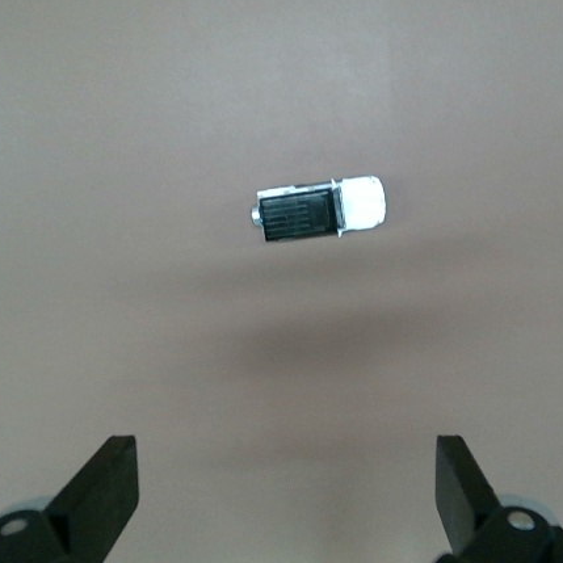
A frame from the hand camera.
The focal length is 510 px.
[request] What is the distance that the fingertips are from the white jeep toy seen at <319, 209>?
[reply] about 349mm
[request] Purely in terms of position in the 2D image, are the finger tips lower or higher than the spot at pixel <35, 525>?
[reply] higher
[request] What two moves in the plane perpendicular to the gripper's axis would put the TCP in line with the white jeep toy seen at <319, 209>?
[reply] right: 9mm and up: 76mm
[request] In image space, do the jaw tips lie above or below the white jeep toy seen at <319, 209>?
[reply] below
